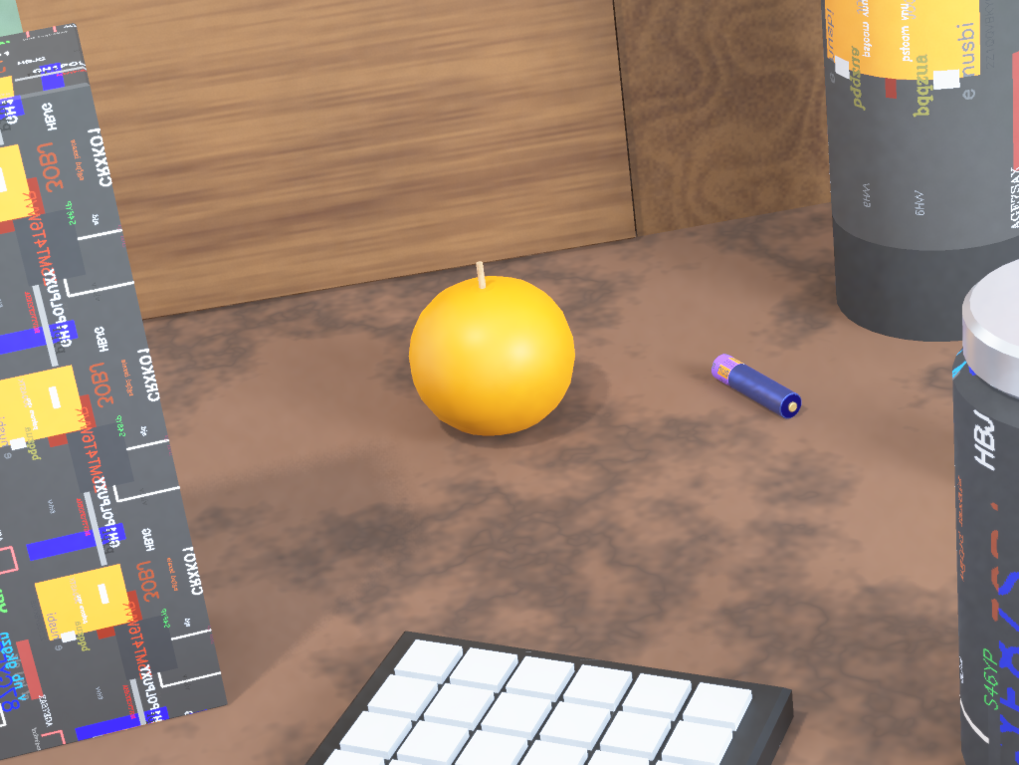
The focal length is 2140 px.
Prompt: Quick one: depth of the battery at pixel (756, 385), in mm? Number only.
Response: 816

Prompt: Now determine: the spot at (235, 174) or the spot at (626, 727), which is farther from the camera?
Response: spot at (235, 174)

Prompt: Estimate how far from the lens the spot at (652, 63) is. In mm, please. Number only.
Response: 933

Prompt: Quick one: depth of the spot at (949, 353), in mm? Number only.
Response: 840

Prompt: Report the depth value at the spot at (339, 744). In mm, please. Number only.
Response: 642

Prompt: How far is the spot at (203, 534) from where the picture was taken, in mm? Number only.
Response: 786

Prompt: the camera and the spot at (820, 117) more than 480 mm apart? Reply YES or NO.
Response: YES

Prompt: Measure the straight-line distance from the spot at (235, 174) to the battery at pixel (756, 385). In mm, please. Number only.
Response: 255

